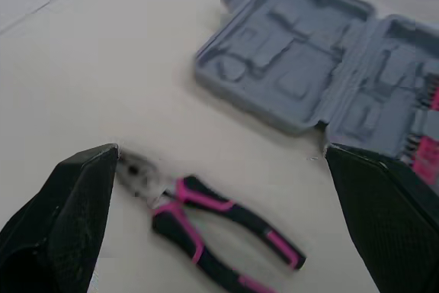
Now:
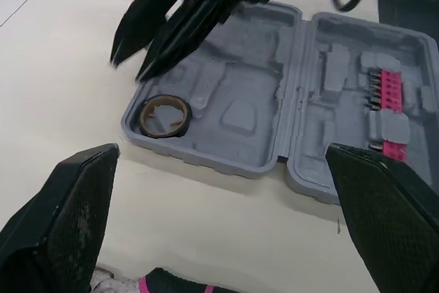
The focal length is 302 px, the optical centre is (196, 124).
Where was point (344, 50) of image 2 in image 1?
[410, 53]
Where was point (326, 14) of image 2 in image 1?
[401, 17]
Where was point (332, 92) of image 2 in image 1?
[386, 85]
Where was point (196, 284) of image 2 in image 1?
[221, 197]
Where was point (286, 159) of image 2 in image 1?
[326, 125]
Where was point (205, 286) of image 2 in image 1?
[228, 200]
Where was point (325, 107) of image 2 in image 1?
[375, 97]
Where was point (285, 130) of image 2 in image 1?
[332, 103]
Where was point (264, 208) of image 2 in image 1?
[294, 160]
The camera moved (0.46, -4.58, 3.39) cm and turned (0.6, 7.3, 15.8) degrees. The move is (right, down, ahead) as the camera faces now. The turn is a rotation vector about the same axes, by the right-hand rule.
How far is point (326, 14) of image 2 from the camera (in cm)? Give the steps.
Same point in image 1: (401, 17)
Lens distortion: small
With the camera's turn undone = (401, 17) rotated by (-0.6, -7.3, -15.8) degrees = (316, -16)
Parallax in y = -16 - 14 = -30 px
Pixels from centre = -16 - 124 = -140 px
Depth = (focal length × move down - pixels from centre × move ahead) / parallax = (302 × (-4.58) - (-140) × 3.39) / (-30) = (-1383.16 - (-474.6)) / (-30) = -908.56 / (-30) = 30.3 cm
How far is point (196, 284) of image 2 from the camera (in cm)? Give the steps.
Same point in image 1: (221, 197)
Lens distortion: small
With the camera's turn undone = (221, 197) rotated by (-0.6, -7.3, -15.8) degrees = (202, 196)
Parallax in y = 196 - 284 = -88 px
Pixels from centre = 196 - 124 = 72 px
Depth = (focal length × move down - pixels from centre × move ahead) / parallax = (302 × (-4.58) - 72 × 3.39) / (-88) = (-1383.16 - 244.08) / (-88) = -1627.24 / (-88) = 18.5 cm
